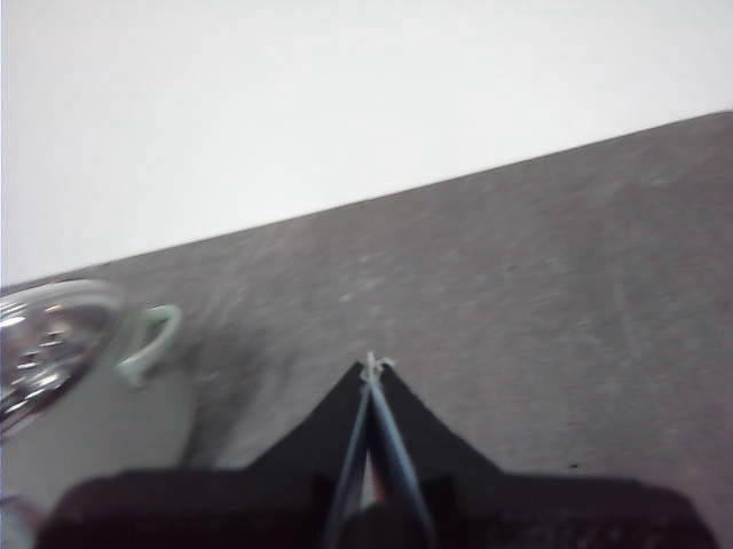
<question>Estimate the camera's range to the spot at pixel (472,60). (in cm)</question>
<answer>67.7</answer>
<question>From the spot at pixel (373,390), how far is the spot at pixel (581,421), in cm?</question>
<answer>29.6</answer>
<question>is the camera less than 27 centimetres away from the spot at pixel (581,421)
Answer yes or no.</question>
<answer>No</answer>
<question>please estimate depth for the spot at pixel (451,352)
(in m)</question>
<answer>0.454</answer>
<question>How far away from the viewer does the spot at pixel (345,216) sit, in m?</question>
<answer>0.779</answer>
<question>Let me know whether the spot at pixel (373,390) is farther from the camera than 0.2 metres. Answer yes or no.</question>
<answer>No</answer>
